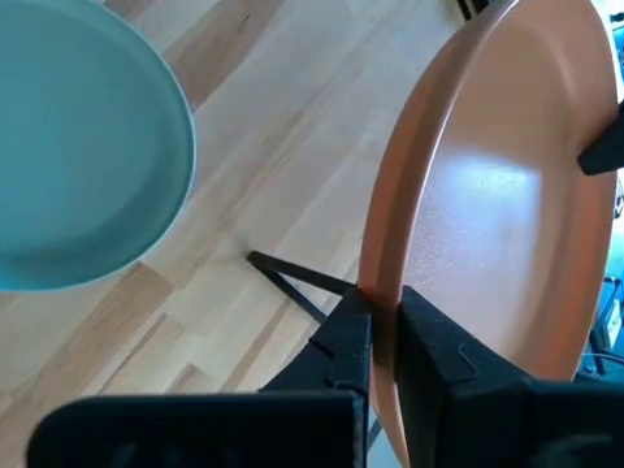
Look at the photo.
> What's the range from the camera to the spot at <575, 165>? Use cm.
20 cm
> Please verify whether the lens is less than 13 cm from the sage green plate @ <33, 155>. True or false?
false
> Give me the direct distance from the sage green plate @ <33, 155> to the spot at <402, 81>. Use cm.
35 cm
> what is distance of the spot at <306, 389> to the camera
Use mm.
59 mm
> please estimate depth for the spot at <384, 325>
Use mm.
91 mm
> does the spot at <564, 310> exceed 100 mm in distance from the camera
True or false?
true
